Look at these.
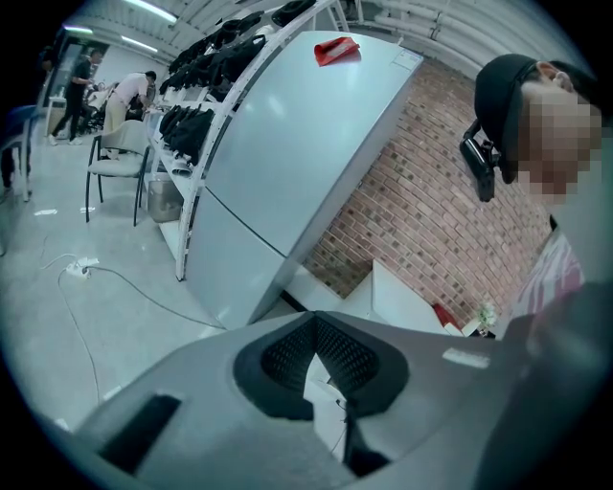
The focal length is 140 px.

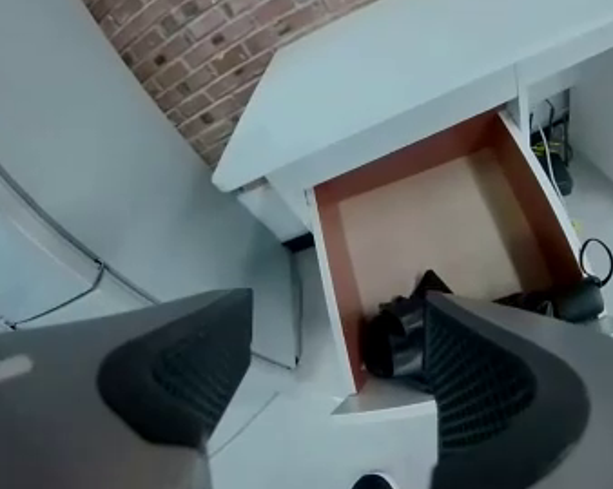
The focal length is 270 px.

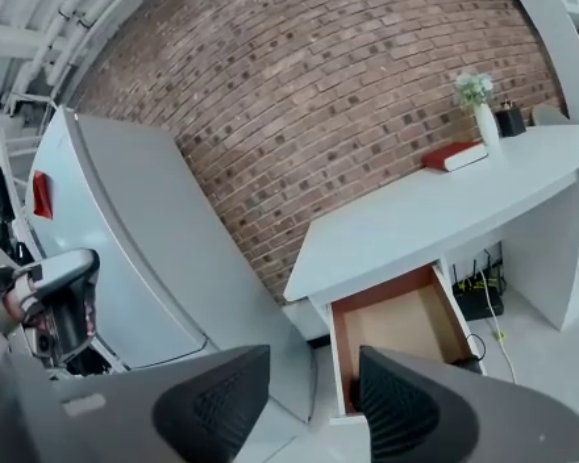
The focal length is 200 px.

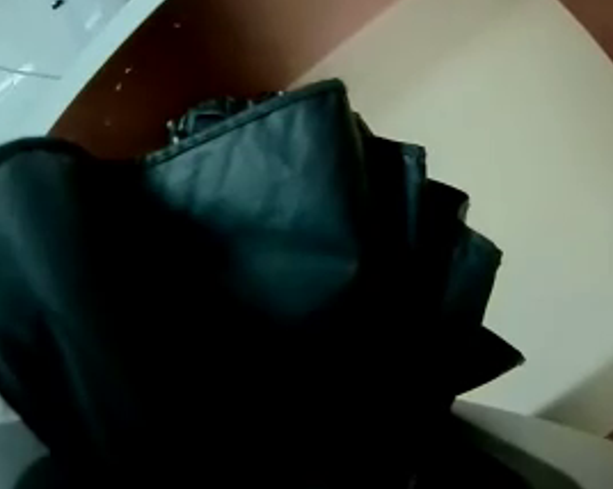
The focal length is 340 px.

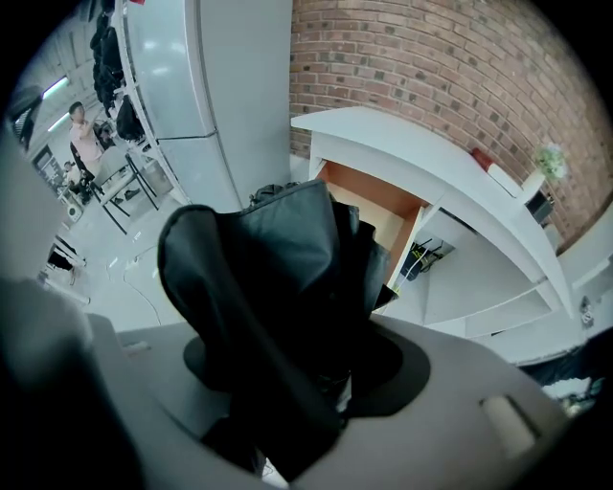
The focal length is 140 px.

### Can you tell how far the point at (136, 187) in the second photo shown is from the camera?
Roughly 55.2 cm from the viewpoint.

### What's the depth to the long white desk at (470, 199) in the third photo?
The camera is 34.0 cm from the long white desk at (470, 199) in the third photo.

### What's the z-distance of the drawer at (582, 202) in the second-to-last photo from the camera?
About 16.3 cm from the camera.

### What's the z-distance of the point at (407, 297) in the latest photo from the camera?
It's roughly 77.1 cm from the lens.

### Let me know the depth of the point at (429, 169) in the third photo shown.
Roughly 69.8 cm.

